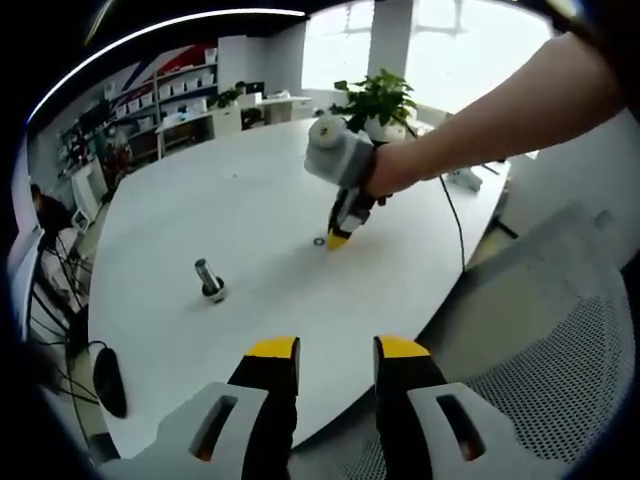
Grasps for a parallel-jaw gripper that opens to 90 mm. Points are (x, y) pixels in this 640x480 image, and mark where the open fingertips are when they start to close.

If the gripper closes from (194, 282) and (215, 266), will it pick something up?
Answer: Yes

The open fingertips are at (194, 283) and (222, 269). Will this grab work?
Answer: Yes

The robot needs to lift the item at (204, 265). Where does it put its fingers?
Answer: [[191, 279], [227, 275]]

